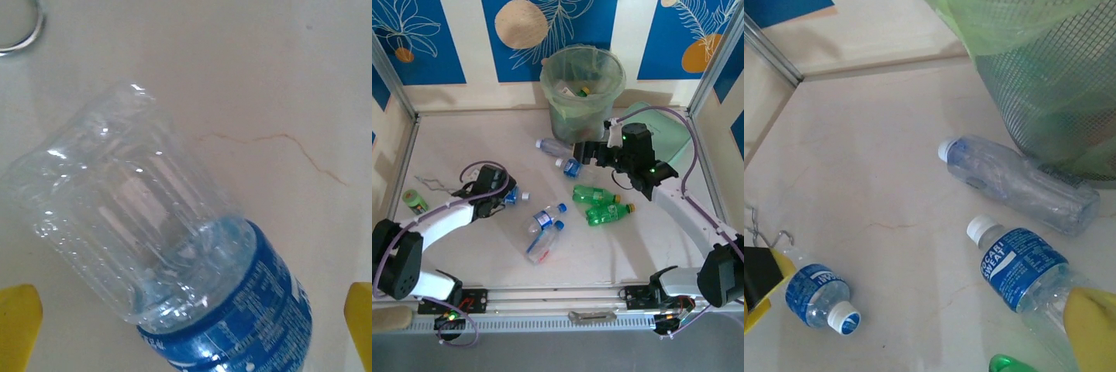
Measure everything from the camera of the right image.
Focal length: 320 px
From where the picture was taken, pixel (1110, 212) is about 0.321 m away.
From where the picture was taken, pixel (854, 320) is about 0.345 m away.
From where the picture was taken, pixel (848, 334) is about 0.370 m away.
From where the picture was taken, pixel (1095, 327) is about 0.085 m away.
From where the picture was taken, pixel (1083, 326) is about 0.090 m away.
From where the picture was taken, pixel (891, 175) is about 0.469 m away.
